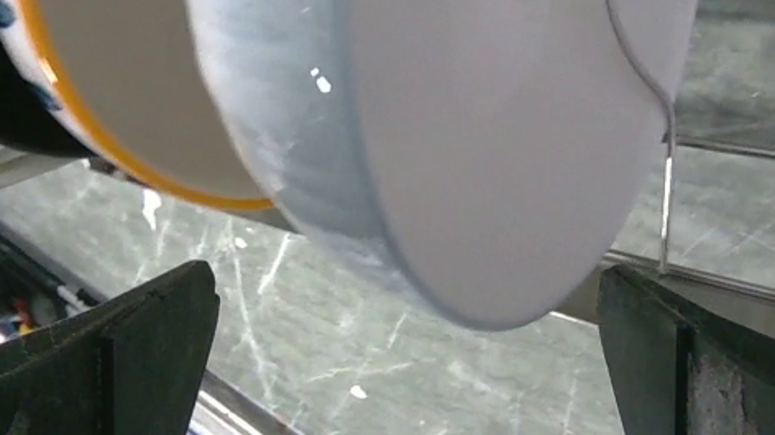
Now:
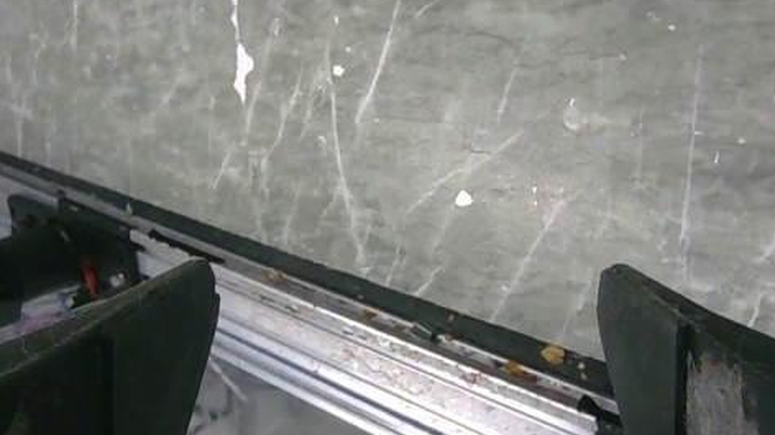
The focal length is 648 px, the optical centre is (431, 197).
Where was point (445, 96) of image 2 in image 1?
[341, 307]
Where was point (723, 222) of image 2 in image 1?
out of view
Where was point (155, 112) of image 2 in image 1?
[71, 201]
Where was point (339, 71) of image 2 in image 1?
[241, 243]
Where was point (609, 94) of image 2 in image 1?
[491, 370]
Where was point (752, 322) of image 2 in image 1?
out of view
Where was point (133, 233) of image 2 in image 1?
[61, 290]
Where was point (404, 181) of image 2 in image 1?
[305, 356]
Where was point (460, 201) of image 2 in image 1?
[355, 392]
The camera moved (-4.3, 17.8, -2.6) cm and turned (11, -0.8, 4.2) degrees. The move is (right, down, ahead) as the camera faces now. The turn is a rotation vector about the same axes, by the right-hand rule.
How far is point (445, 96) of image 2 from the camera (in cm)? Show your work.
In image 1: (341, 307)
Lens distortion: small
Corrected for the turn = (341, 307) rotated by (-11, 0.8, -4.2) degrees = (359, 447)
Disparity in y = 447 − 96 = 351 px
Pixels from centre = 447 − 197 = 250 px
Depth = (focal length × move down − pixels from centre × move ahead) ÷ disparity = (648 × 17.8 − 250 × (-2.6)) ÷ 351 = (11534.4 − (-650)) ÷ 351 = 12184.4 ÷ 351 = 34.7 cm
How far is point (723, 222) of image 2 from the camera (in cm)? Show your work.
In image 1: out of view, so can't triangulate
Depth ≈ 28.7 cm
